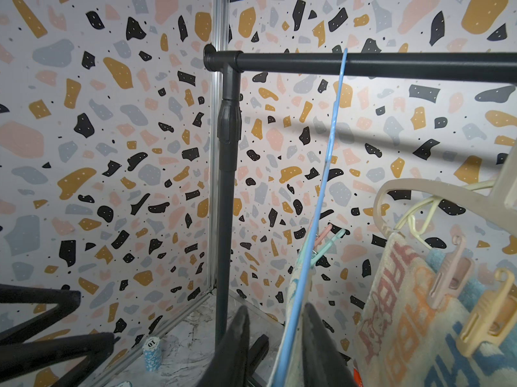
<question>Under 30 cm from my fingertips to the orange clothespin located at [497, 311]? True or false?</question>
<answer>true</answer>
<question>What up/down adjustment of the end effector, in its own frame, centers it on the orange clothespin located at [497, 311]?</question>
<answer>It's 6.2 cm down in the gripper's frame.</answer>
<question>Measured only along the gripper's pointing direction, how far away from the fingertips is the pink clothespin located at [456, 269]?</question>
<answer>The pink clothespin located at [456, 269]: 10.5 cm.</answer>
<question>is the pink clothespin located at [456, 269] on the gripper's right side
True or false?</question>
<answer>true</answer>
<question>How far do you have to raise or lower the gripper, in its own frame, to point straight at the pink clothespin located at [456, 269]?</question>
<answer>It's 7.8 cm down in the gripper's frame.</answer>
